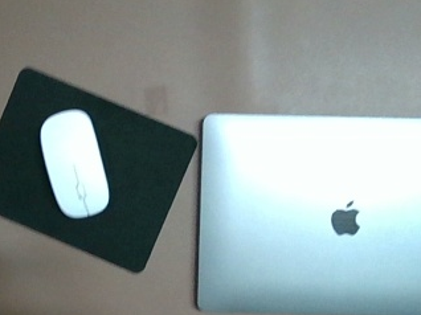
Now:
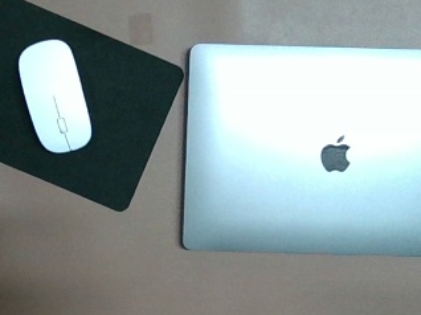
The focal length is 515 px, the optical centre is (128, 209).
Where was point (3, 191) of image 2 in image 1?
[23, 253]
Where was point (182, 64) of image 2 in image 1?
[195, 132]
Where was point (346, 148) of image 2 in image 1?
[355, 213]
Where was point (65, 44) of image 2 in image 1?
[85, 114]
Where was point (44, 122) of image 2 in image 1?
[64, 188]
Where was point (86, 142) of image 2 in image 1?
[104, 206]
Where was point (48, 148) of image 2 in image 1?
[67, 213]
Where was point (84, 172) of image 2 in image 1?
[101, 235]
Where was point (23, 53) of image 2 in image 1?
[44, 123]
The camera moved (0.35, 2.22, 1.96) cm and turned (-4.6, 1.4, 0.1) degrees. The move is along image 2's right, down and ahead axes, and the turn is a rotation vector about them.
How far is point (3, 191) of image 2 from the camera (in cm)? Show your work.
In image 1: (23, 253)
Lens distortion: small
Corrected for the turn = (23, 253) rotated by (4.6, -1.4, -0.1) degrees = (10, 212)
Shift in y = 212 − 191 = 21 px
Pixels from centre = 212 − 209 = 3 px
Depth = (focal length × move down − pixels from centre × move ahead) ÷ shift = (515 × 2.22 − 3 × 1.96) ÷ 21 = (1143.3 − 5.88) ÷ 21 = 1137.42 ÷ 21 = 54.2 cm
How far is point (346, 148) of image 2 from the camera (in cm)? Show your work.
In image 1: (355, 213)
Lens distortion: small
Corrected for the turn = (355, 213) rotated by (4.6, -1.4, -0.1) degrees = (341, 171)
Shift in y = 171 − 148 = 23 px
Pixels from centre = 171 − 209 = -38 px
Depth = (focal length × move down − pixels from centre × move ahead) ÷ shift = (515 × 2.22 − (-38) × 1.96) ÷ 23 = (1143.3 − (-74.48)) ÷ 23 = 1217.78 ÷ 23 = 52.9 cm
